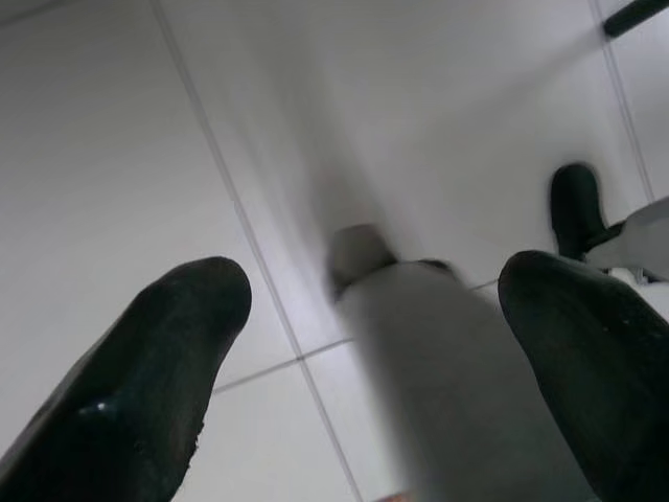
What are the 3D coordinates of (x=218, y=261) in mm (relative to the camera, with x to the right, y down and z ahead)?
(-27, 3, 96)

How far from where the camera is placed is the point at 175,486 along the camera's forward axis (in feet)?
0.230

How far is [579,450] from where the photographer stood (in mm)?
74

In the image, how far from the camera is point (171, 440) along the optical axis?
0.066 metres

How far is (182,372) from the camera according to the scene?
6.9 cm

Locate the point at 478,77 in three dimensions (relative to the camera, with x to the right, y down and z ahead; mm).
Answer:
(185, -232, 574)

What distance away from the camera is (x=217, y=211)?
55.9 cm

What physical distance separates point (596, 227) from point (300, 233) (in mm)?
410

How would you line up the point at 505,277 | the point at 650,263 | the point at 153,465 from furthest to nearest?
the point at 650,263
the point at 505,277
the point at 153,465

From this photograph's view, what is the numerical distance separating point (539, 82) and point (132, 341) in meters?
0.647

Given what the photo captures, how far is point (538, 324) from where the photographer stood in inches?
3.40

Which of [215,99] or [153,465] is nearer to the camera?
[153,465]

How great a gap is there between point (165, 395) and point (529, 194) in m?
0.608

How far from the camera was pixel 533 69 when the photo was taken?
1.902 ft

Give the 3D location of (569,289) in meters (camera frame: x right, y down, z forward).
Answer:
(0.041, 0.007, 0.077)

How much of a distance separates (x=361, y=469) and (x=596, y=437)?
61.1cm

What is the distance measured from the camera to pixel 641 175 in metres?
0.601

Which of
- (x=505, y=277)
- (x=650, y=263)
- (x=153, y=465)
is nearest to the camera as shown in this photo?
(x=153, y=465)

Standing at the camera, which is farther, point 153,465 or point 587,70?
point 587,70

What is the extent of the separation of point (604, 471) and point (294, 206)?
20.34 inches

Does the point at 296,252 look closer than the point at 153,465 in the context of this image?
No

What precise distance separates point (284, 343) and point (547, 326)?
527 millimetres

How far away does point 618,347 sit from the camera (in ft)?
0.208
